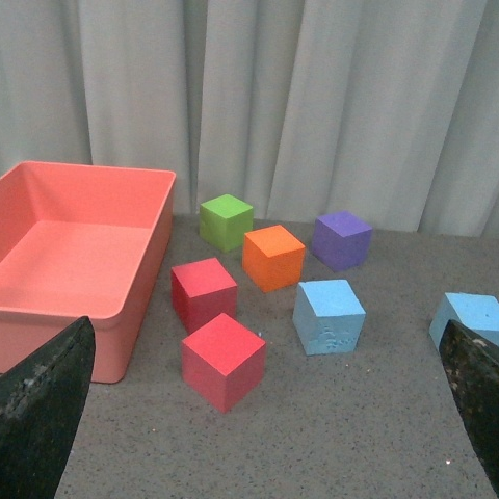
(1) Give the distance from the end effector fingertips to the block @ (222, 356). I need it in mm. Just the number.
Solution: 296
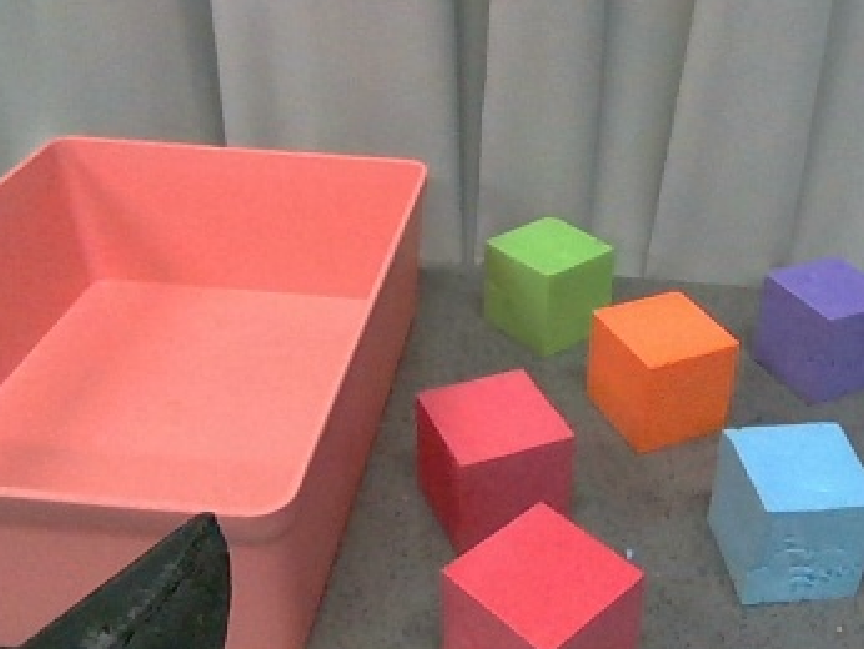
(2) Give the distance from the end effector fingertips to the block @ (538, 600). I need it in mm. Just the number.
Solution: 296
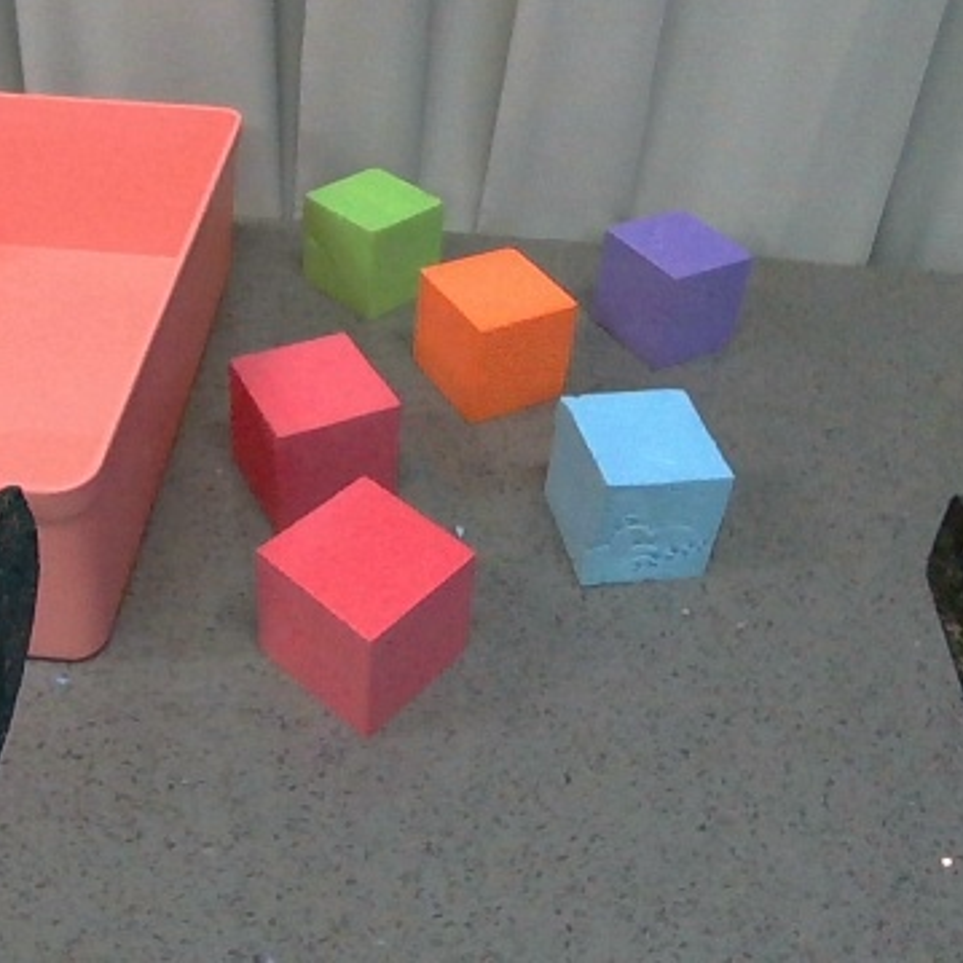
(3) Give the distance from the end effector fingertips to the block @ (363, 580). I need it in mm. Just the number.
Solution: 295
